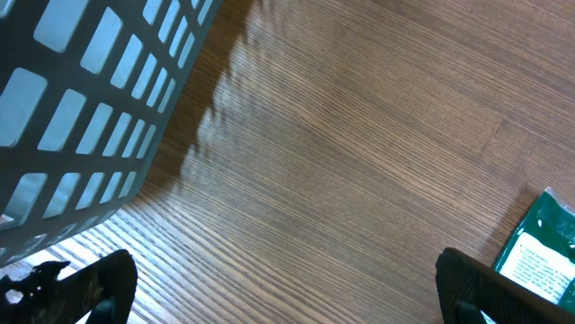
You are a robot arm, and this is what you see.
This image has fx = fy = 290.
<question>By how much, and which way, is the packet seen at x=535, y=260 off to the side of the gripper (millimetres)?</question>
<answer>right 221 mm</answer>
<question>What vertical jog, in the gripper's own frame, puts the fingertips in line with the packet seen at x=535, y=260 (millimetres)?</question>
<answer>down 119 mm</answer>
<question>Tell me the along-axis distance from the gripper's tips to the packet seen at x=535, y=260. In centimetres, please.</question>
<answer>12.2 cm</answer>
